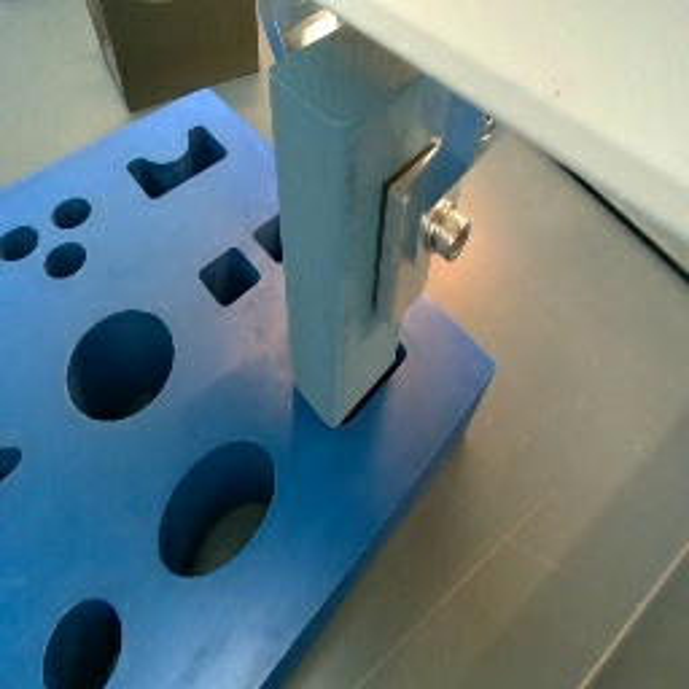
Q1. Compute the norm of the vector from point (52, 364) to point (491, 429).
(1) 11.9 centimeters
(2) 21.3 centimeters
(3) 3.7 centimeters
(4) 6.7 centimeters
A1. (2)

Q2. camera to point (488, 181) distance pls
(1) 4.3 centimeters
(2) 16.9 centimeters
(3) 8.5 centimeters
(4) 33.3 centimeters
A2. (4)

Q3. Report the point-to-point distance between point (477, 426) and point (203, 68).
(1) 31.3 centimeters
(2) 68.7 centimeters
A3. (1)

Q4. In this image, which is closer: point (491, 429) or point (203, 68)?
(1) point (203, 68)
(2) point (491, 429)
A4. (2)

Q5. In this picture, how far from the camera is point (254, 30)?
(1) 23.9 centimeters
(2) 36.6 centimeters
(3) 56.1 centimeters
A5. (2)

